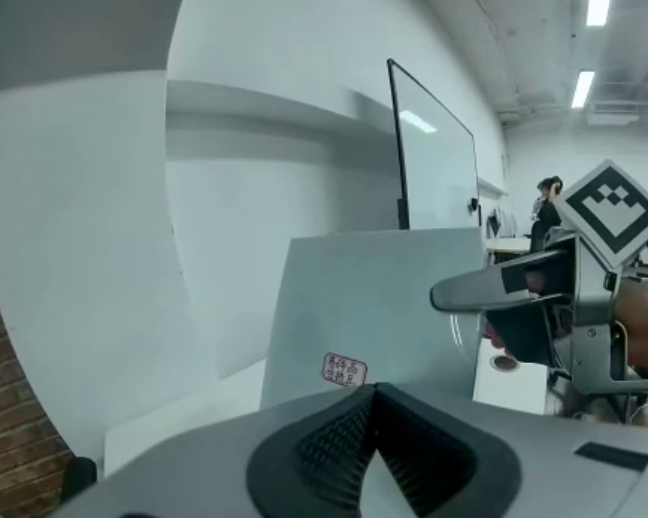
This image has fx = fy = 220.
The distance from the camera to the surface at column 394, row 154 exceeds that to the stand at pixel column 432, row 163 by 29.1 cm.
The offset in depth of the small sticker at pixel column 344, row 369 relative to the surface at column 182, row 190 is -40.2 cm.
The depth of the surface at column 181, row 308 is 45.7 cm.
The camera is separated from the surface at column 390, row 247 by 21.9 cm.
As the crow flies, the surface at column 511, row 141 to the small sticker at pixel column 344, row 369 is 538.6 cm.
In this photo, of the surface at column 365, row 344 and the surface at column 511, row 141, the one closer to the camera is the surface at column 365, row 344.
